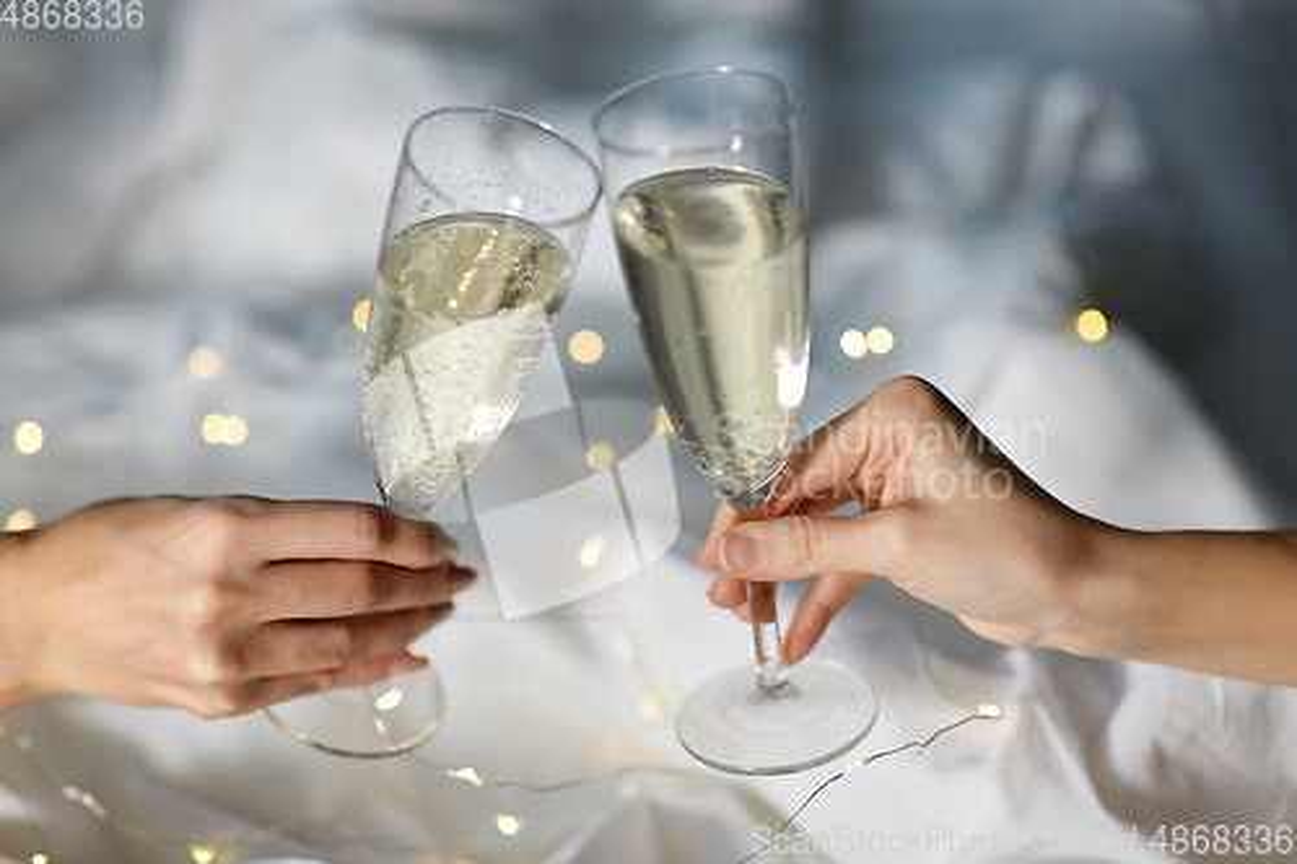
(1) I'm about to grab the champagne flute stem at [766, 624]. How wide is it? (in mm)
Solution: 7 mm.
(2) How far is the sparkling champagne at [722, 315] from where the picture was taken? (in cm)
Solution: 45.9 cm.
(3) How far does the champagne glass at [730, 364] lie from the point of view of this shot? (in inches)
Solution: 18.3 in.
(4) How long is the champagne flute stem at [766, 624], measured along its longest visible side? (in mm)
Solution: 59 mm.
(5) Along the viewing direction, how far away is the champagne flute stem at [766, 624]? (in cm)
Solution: 53.8 cm.
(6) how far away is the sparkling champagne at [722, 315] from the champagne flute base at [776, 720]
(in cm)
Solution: 15.2 cm.
